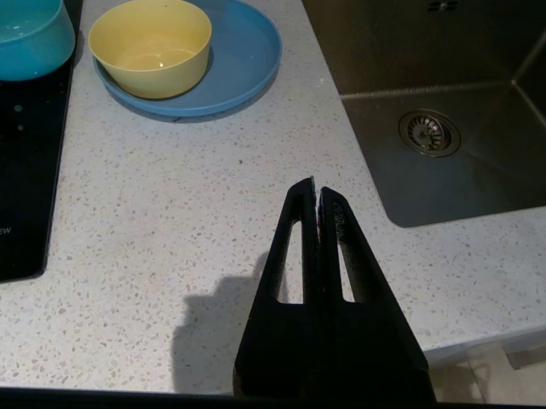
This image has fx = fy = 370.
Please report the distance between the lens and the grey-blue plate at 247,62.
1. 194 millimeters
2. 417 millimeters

2

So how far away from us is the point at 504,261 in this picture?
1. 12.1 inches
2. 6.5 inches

1

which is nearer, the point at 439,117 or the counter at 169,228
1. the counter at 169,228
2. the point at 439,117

1

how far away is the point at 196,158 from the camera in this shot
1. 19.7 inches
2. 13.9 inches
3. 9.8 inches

2

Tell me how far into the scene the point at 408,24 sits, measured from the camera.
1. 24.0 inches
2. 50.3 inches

1

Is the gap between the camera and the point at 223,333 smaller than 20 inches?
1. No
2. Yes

2

